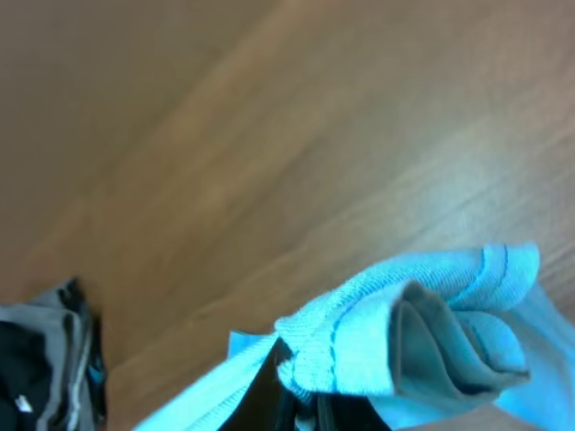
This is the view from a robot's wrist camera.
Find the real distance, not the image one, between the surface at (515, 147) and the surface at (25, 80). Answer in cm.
66.2cm
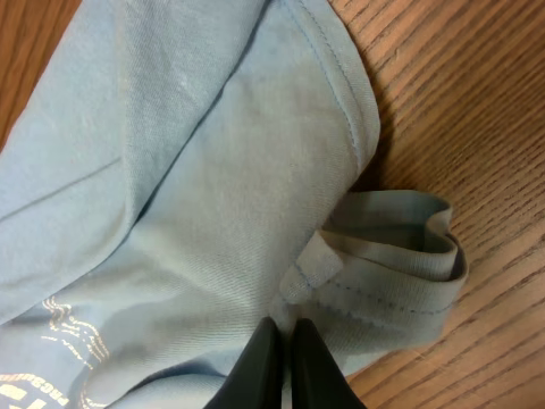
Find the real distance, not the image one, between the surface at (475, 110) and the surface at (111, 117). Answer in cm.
17.0cm
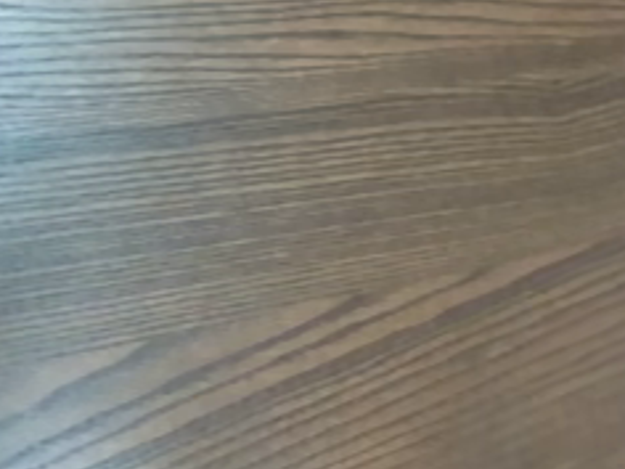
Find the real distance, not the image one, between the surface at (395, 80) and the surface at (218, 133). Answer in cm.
9.7cm
